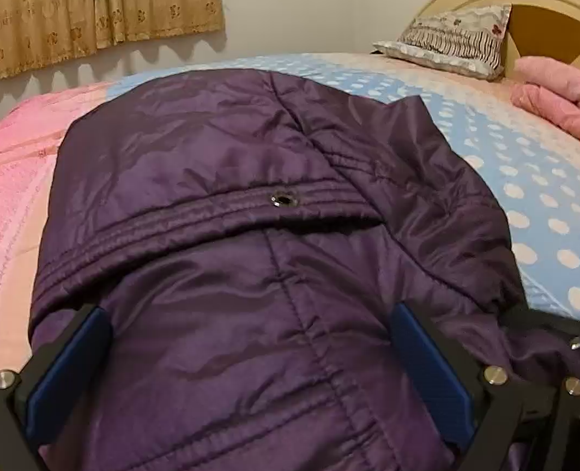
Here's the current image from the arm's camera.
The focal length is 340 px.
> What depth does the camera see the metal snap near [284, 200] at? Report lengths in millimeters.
141
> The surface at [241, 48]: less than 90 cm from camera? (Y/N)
N
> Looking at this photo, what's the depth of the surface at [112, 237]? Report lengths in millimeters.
125
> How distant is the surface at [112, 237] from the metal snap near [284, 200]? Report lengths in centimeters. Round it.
7
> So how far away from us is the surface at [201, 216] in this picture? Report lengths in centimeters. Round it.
13
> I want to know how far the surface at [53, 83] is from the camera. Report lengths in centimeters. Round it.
140
